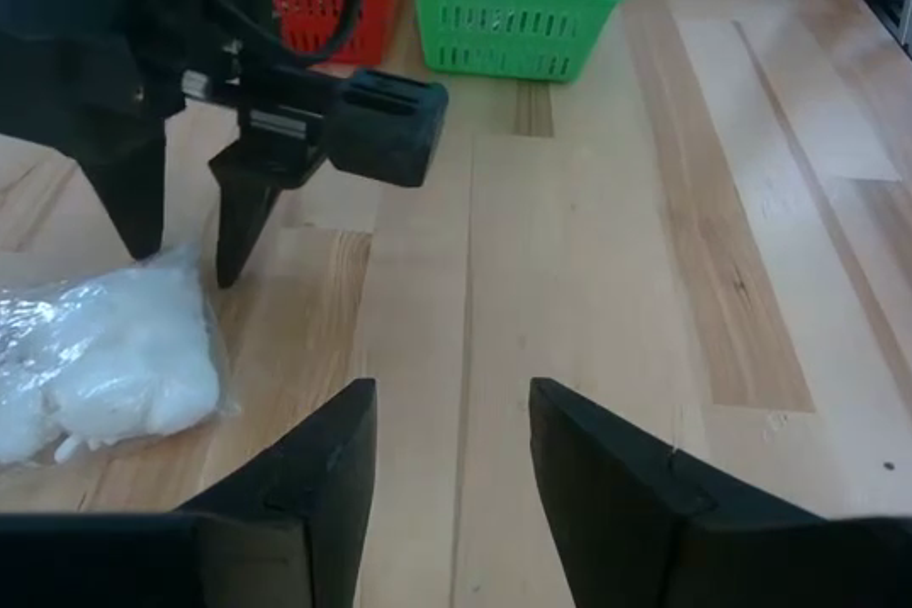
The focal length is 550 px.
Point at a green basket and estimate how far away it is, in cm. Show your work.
Location: (522, 38)
Endpoints: (422, 39), (596, 39)
Size in pixels = 596 - 422 = 174 px
Physical size ~ 9.5 cm
Distance = focal length * physical size / size in pixels = 550 * 9.5 / 174 = 30.0 cm
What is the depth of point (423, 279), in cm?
24.0
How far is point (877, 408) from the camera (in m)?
0.205
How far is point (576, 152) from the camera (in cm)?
29.1
